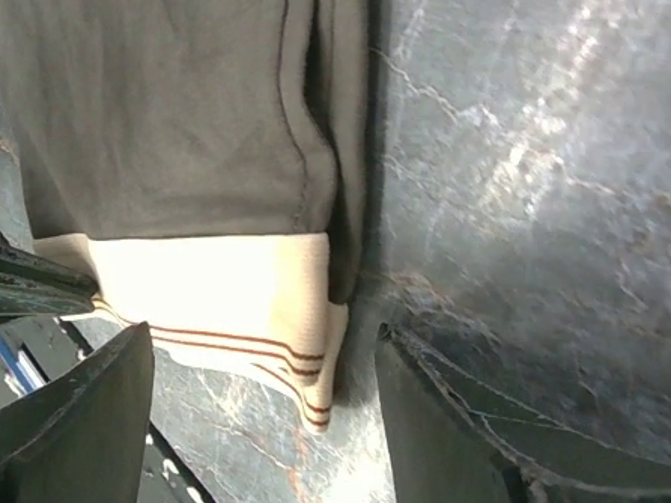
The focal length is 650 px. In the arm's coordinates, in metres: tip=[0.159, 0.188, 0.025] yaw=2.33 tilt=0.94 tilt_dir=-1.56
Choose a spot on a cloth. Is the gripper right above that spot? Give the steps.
Cloth: at (176, 6)
Spot straight below the gripper: (304, 322)
Gap right in the image ≈ -0.048 m
Gap up in the image ≈ 0.074 m
Image right, in the arm's axes = (cos(yaw), sin(yaw)) = (cos(2.33), sin(2.33)) = (-0.688, 0.725)
Image up, in the arm's axes = (-sin(yaw), cos(yaw)) = (-0.725, -0.688)
Move = gap right × image right + gap up × image up = -0.048 × (-0.688, 0.725) + 0.074 × (-0.725, -0.688) = (-0.021, -0.086) m
New position = tip + move = (0.159, 0.188) + (-0.021, -0.086) = (0.138, 0.102) m
Distance to move = √((-0.021)² + (-0.086)²) = 0.089 m
Lined up (within 0.02 m)? 0.089 ≥ 0.02, so no
